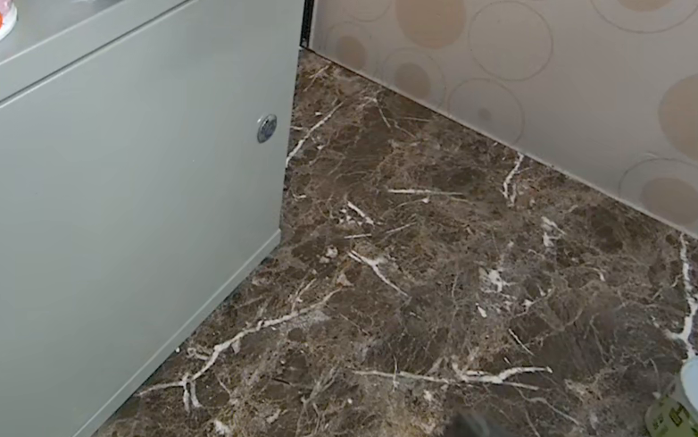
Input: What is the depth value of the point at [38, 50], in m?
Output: 0.268 meters.
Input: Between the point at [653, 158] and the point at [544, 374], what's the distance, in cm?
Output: 35.2 centimeters.
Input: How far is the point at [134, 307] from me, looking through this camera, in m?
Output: 0.470 meters.
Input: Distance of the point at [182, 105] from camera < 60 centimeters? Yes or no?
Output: Yes.
